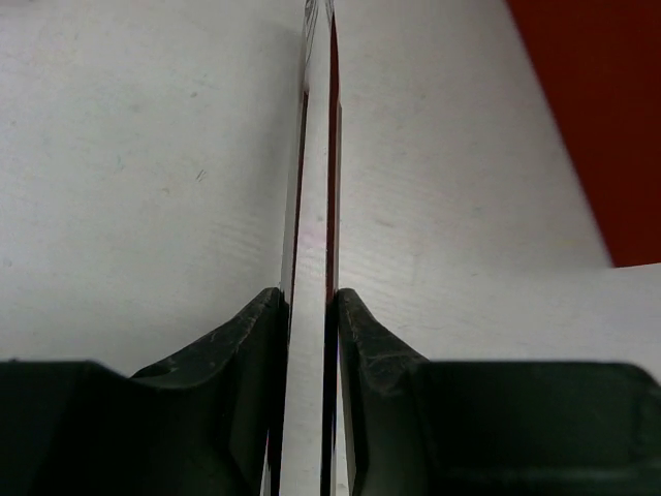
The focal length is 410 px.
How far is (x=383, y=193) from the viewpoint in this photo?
22.7cm

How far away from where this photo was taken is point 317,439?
0.20 m

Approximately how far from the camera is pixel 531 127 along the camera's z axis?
249 millimetres

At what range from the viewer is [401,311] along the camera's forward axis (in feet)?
0.72

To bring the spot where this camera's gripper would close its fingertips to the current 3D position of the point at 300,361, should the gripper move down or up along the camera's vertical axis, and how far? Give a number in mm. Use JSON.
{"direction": "down", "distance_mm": 39}

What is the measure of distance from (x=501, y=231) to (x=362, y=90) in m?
0.12

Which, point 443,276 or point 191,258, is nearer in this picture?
point 191,258

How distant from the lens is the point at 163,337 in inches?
7.77

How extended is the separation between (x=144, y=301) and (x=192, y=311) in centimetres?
2.4

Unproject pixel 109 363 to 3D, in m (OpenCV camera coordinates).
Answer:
(-0.101, 0.053, 0.192)

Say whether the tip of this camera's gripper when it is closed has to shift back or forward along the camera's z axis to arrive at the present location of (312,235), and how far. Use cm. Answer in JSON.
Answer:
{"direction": "forward", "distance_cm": 6.8}

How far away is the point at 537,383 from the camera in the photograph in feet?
0.11

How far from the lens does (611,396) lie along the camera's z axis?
0.106 ft

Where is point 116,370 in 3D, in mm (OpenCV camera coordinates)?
(-98, 56, 191)

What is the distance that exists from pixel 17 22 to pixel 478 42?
258mm

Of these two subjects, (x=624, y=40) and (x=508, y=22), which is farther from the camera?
(x=508, y=22)

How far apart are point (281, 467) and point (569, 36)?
276mm

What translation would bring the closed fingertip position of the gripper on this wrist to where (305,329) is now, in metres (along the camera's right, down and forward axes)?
(-0.004, 0.023, 0.061)

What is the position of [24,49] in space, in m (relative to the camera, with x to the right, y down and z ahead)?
(-0.152, -0.103, 0.204)

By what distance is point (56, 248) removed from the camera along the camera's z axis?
0.637 feet

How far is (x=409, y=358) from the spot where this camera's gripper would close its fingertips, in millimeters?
71

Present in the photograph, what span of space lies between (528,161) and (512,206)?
0.03m

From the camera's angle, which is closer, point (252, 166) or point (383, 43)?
point (252, 166)

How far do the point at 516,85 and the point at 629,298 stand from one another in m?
0.15

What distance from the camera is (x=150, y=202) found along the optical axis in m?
0.20
